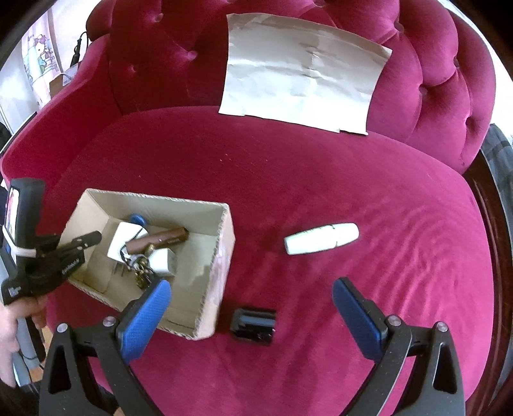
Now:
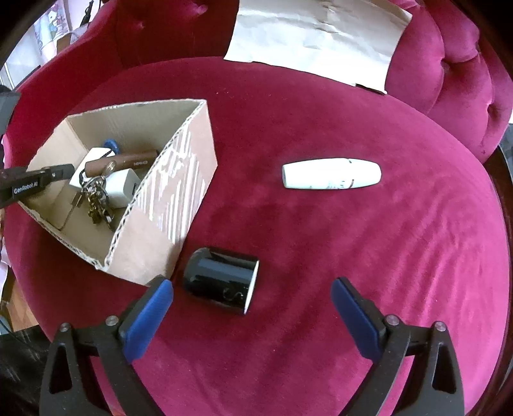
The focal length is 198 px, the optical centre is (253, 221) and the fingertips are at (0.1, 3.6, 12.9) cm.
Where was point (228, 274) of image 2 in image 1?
[260, 323]
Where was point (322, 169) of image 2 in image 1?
[313, 237]
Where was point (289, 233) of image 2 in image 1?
[294, 288]
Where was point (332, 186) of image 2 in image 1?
[322, 249]
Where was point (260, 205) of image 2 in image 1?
[271, 270]
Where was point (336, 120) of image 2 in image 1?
[326, 181]
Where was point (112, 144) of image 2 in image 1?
[139, 219]
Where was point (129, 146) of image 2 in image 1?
[156, 222]
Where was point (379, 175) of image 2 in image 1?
[357, 233]
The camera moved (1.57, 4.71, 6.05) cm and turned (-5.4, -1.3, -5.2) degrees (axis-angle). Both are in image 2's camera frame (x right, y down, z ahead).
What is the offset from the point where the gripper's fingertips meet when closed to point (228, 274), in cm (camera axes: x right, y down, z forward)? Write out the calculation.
Same point in image 1: (260, 323)
Lens distortion: small
With the camera's turn undone = (260, 323) rotated by (5.4, 1.3, 5.2) degrees = (256, 301)
Disparity in x = 256 - 228 = 28 px
Pixels from centre = 256 - 253 = 3 px
Depth = (focal length * move right - pixels from centre * move ahead) / disparity = (198 * 1.57 - 3 * 6.05) / 28 = (310.86 - 18.15) / 28 = 292.71 / 28 = 10.5 cm
Right of the camera = (x - centre x) * depth / focal length = (228 - 253) * 10.5 / 198 = -1.3 cm
Down from the camera = (y - centre y) * depth / focal length = (274 - 221) * 10.5 / 198 = 2.8 cm
Offset = (right, down, depth) - fingertips = (-1.3, 2.8, 10.5) - (0.1, 3.6, 12.9) = (-1.4, -0.8, -2.4) cm
Between the fingers? maybe
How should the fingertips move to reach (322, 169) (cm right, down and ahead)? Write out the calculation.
Same point in image 1: (313, 237)
Lens distortion: too large to triangulate
Estimated depth ~ 14.5 cm
Right of the camera ~ 5.4 cm
Down from the camera ~ -4.1 cm
Offset = (right, down, depth) - fingertips = (5.4, -4.1, 14.5) - (0.1, 3.6, 12.9) = (5.3, -7.7, 1.6) cm
Between the fingers? no
